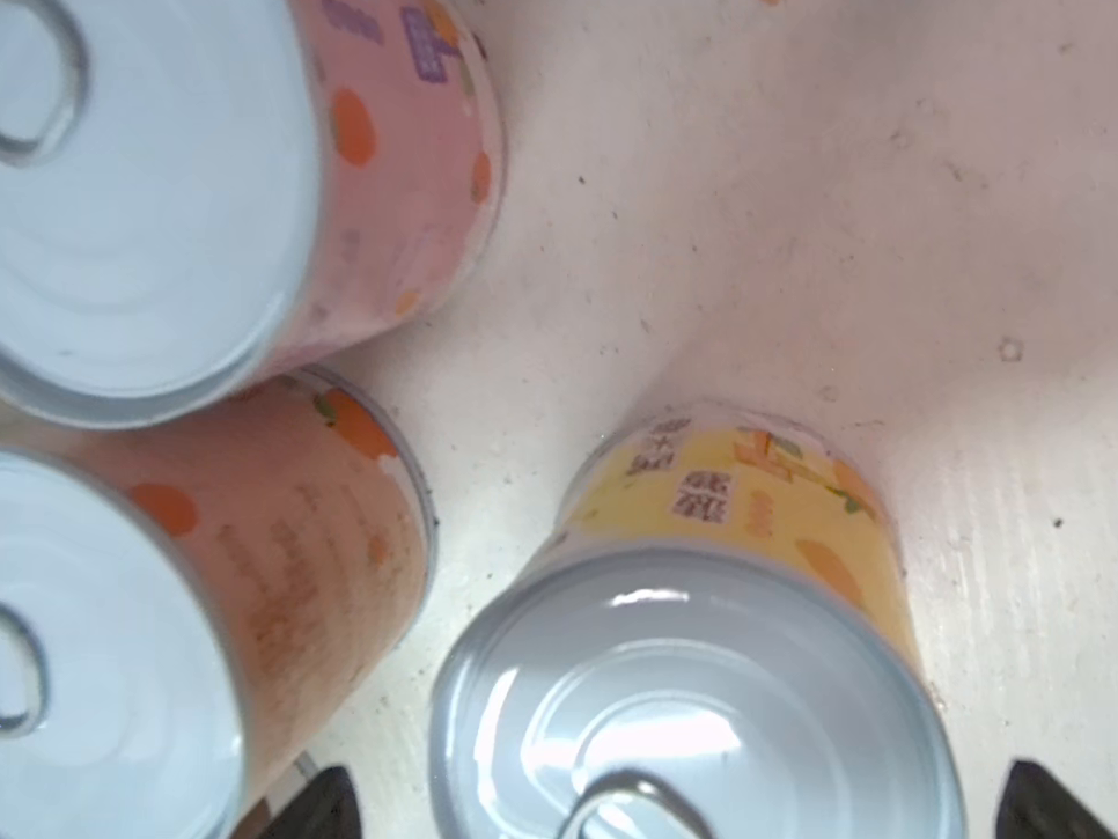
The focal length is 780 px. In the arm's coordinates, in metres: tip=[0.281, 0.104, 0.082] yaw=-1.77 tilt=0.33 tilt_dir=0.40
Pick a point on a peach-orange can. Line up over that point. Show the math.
Peach-orange can: at (112, 610)
Where the gripper would land: (673, 740)
Error right in the image ~ -0.085 m
Error up in the image ~ 0.012 m
Image right, in the arm's axes = (cos(yaw), sin(yaw)) = (cos(-1.77), sin(-1.77)) = (-0.198, -0.980)
Image up, in the arm's axes = (-sin(yaw), cos(yaw)) = (0.980, -0.198)
Move = error right * image right + error up * image up = -0.085 * (-0.198, -0.980) + 0.012 * (0.980, -0.198) = (0.029, 0.081) m
Target = tip + move = (0.281, 0.104) + (0.029, 0.081) = (0.310, 0.185) m
Distance to move = sqrt(0.029**2 + 0.081**2) = 0.086 m
Lined up before moving (within 0.02 m)? 0.086 >= 0.02, so no
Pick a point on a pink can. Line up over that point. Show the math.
Pink can: at (166, 127)
Where the gripper would land: (673, 740)
Error right in the image ~ -0.065 m
Error up in the image ~ 0.077 m
Image right, in the arm's axes = (cos(yaw), sin(yaw)) = (cos(-1.77), sin(-1.77)) = (-0.198, -0.980)
Image up, in the arm's axes = (-sin(yaw), cos(yaw)) = (0.980, -0.198)
Move = error right * image right + error up * image up = -0.065 * (-0.198, -0.980) + 0.077 * (0.980, -0.198) = (0.088, 0.048) m
Target = tip + move = (0.281, 0.104) + (0.088, 0.048) = (0.369, 0.152) m
Distance to move = sqrt(0.088**2 + 0.048**2) = 0.100 m
Lined up before moving (within 0.02 m)? 0.100 >= 0.02, so no
